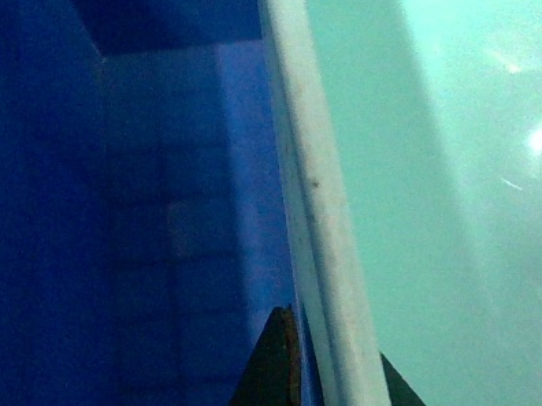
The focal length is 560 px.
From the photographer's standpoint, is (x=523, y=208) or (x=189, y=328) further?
(x=189, y=328)

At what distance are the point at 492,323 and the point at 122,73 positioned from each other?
0.25 m

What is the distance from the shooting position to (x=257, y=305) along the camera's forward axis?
27.4 centimetres

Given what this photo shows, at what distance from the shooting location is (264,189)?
1.009 feet

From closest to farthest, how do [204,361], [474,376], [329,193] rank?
1. [329,193]
2. [474,376]
3. [204,361]

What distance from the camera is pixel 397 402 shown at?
0.07 m

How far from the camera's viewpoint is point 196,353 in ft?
0.90

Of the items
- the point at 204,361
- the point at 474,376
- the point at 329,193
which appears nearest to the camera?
the point at 329,193

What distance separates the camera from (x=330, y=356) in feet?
0.22

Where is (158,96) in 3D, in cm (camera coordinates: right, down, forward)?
(-6.5, -6.2, 32.3)

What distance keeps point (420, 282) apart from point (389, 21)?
7.6 centimetres

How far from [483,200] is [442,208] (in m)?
0.01

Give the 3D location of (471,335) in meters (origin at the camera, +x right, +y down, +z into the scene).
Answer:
(0.051, 0.034, 0.144)

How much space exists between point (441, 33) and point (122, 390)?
0.21 m

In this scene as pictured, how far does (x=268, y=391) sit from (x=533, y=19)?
0.482 feet

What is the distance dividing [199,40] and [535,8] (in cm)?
19.6

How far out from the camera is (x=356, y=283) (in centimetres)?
6.7

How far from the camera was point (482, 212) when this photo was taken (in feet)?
0.50

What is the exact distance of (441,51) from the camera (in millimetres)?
165

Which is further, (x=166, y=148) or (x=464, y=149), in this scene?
(x=166, y=148)

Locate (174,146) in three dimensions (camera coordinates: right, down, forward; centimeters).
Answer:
(-5.4, -3.2, 31.5)

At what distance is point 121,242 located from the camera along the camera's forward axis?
0.29 meters

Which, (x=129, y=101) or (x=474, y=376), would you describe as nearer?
(x=474, y=376)
